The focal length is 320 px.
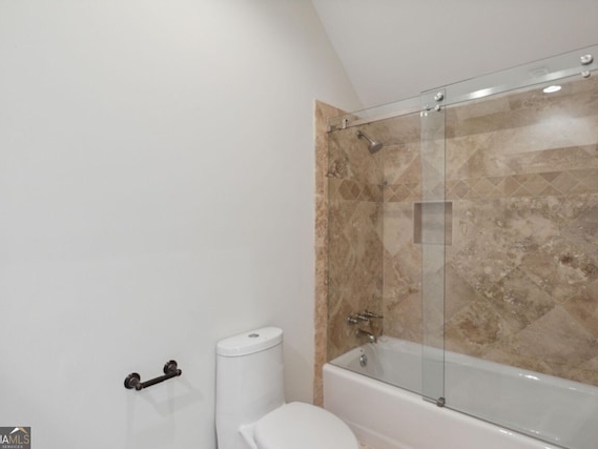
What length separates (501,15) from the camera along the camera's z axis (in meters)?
1.67

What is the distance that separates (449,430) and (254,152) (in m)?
1.64

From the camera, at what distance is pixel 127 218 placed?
3.92ft

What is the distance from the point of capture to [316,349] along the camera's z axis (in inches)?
79.7

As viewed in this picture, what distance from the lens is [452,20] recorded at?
1.78 meters

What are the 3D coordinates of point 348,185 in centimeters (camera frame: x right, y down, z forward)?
(35, -27, 227)

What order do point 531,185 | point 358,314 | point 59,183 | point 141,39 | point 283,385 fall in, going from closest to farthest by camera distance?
1. point 59,183
2. point 141,39
3. point 283,385
4. point 531,185
5. point 358,314

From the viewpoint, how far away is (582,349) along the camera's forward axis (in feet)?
5.85

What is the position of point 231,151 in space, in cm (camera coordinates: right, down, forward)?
(-32, -35, 154)

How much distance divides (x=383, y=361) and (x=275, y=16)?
7.39 ft

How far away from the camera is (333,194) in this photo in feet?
7.08

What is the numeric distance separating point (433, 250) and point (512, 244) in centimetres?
47

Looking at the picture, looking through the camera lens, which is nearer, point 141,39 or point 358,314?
point 141,39

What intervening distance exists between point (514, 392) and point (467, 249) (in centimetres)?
87

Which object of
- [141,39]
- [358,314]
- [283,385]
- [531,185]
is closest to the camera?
[141,39]

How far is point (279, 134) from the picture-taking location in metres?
1.78

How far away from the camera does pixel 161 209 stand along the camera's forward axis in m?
1.29

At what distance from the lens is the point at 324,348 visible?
6.82ft

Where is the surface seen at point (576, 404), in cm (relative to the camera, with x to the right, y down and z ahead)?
(148, 96, 170)

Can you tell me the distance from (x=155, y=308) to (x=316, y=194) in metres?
1.15

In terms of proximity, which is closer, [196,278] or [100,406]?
[100,406]

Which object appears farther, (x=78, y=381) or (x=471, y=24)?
(x=471, y=24)

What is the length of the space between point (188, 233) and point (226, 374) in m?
0.65
